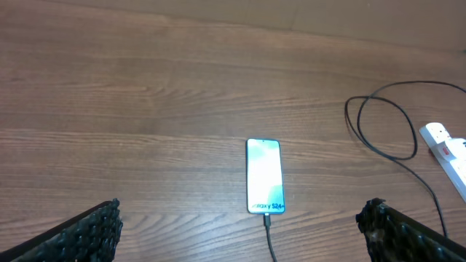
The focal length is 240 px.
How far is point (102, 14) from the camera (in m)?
0.617
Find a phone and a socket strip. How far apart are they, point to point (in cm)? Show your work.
Phone: at (266, 190), depth ~ 48.0 cm
Socket strip: at (434, 133), depth ~ 61.1 cm
Offset across the image ~ 47.2 cm
Depth offset = 61.1 - 48.0 = 13.1 cm
Straight-line distance = sqrt(offset across the image**2 + depth offset**2) = sqrt(47.2**2 + 13.1**2) = 49.0 cm
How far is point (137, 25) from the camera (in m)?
0.624
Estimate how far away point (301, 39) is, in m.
0.720
